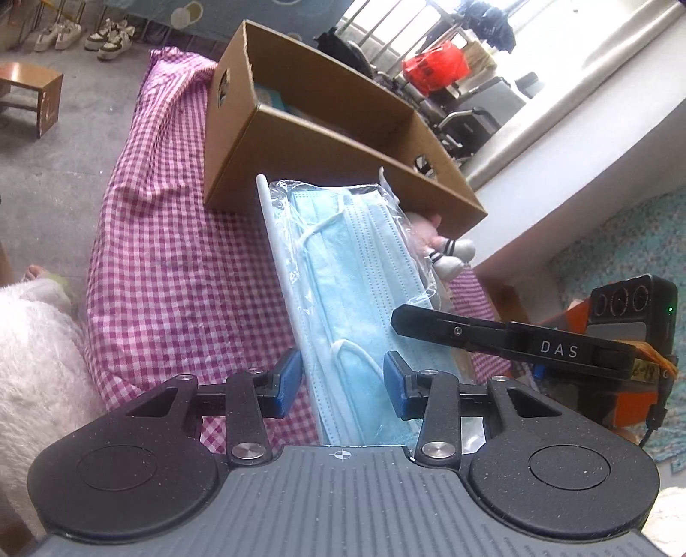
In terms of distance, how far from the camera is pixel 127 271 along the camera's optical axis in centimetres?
19.7

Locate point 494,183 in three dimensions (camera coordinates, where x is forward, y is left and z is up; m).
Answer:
(1.135, -0.592, 0.395)

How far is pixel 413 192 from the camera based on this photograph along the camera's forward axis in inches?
13.42

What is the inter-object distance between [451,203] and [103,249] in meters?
0.373

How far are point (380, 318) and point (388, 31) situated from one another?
1.963m

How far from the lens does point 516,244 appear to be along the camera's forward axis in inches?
43.43

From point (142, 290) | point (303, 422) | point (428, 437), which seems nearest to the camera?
point (428, 437)

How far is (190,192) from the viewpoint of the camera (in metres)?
0.270

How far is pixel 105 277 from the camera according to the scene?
0.179 metres

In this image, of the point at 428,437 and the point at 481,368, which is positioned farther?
the point at 481,368

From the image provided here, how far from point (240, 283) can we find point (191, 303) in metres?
0.049

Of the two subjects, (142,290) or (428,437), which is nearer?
(428,437)

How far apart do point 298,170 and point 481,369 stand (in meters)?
0.365

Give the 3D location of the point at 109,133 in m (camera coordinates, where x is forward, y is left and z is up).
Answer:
(0.747, 0.750, 0.478)

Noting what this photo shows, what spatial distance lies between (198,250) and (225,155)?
3.22 inches

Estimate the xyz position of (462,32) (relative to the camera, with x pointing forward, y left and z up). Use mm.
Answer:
(1451, -732, 1557)

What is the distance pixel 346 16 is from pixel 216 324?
1.844 m

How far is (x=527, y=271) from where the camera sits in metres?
1.361

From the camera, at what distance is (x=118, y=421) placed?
59 millimetres

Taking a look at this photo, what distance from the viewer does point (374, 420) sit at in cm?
14.8

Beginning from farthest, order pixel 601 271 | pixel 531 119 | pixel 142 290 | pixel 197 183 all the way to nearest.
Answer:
pixel 601 271, pixel 531 119, pixel 197 183, pixel 142 290

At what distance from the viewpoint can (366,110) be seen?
52.1cm

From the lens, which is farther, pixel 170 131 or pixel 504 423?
pixel 170 131
